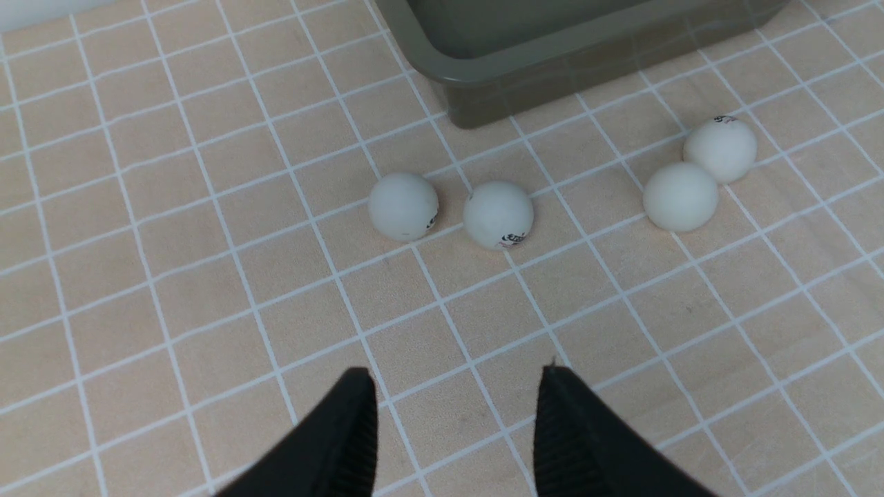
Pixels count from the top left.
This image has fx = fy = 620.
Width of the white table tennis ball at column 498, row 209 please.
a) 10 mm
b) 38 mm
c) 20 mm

b

